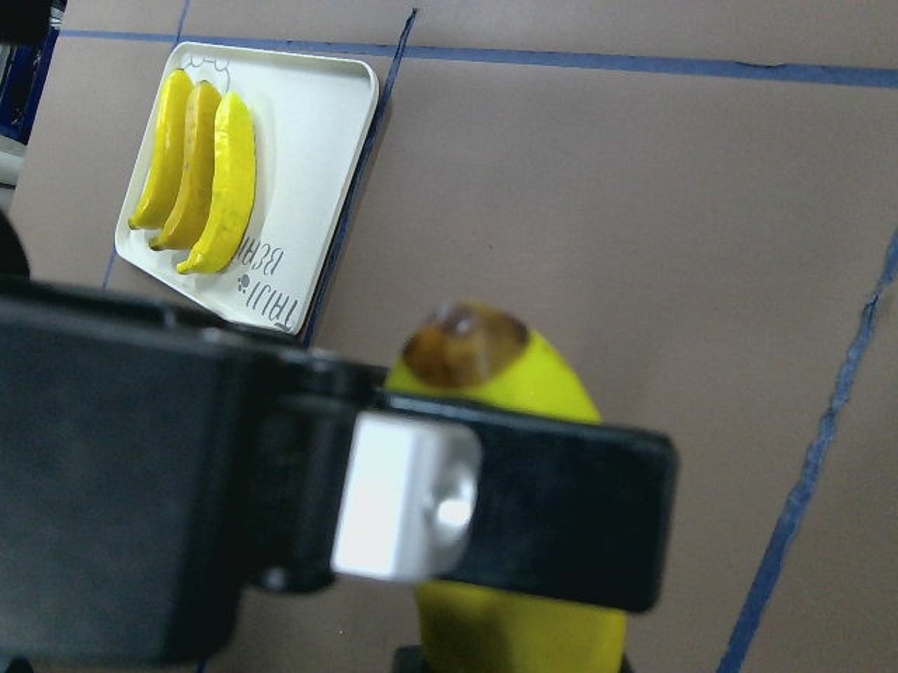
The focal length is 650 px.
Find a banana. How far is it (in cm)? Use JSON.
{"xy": [163, 178], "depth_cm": 69.7}
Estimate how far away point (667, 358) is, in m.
0.38
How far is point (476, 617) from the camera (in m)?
0.10
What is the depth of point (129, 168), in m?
0.83
